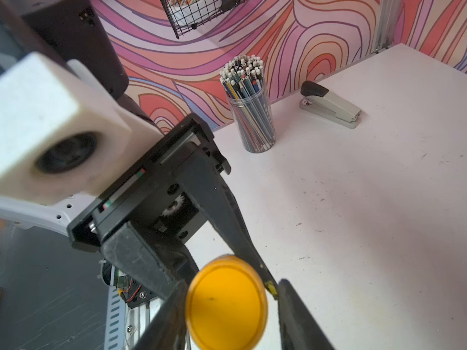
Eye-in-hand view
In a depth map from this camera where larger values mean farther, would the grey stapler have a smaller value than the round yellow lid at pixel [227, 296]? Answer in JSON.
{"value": "no"}
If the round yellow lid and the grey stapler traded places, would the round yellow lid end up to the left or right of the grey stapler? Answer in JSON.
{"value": "right"}
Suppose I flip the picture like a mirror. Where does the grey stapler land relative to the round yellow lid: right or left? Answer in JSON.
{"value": "left"}
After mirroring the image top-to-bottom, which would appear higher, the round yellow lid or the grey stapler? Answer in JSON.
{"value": "the round yellow lid"}
